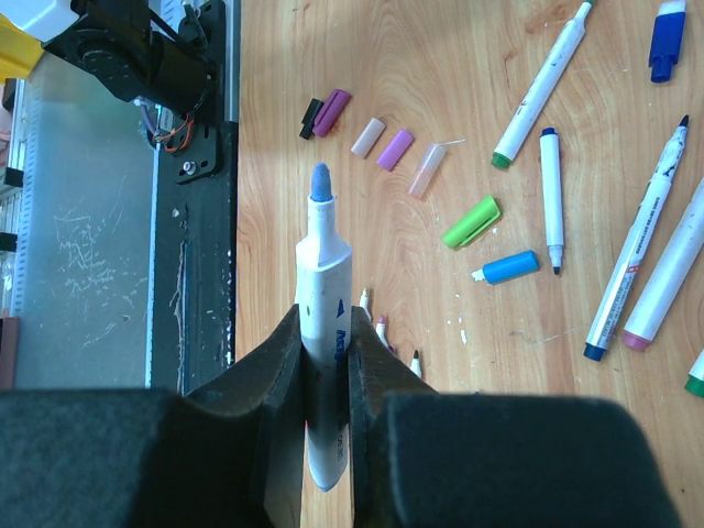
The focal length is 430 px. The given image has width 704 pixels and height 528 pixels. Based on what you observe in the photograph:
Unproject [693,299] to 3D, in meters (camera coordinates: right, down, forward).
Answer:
(0.173, 0.019, 0.212)

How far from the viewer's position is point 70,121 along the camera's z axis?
2.089ft

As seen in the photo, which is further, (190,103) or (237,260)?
(190,103)

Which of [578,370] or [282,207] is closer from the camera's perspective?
[578,370]

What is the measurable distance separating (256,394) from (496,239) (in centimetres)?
22.7

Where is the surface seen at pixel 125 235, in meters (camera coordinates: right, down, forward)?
(-0.266, -0.030, 0.509)

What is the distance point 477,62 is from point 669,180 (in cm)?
14.3

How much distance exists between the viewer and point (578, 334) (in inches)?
9.38

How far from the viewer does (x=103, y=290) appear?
52.0 centimetres

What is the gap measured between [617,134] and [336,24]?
24.8 centimetres

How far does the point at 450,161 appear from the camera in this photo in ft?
0.965

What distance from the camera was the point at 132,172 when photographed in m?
0.518

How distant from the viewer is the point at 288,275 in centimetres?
36.2

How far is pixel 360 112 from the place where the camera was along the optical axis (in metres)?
0.343

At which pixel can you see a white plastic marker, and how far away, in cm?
[322,275], 9.3 cm

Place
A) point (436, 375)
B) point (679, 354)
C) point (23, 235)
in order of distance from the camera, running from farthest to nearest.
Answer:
point (23, 235) > point (436, 375) > point (679, 354)

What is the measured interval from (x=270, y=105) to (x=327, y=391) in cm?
35.0

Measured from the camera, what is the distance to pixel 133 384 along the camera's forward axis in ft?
1.520
